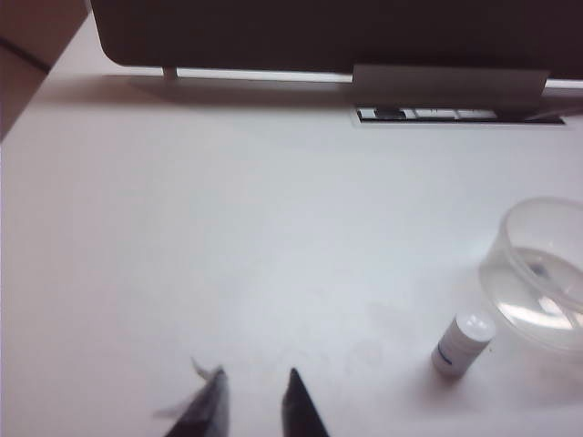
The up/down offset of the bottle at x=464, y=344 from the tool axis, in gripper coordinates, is 0.173 meters down.
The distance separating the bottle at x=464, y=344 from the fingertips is 0.289 meters.
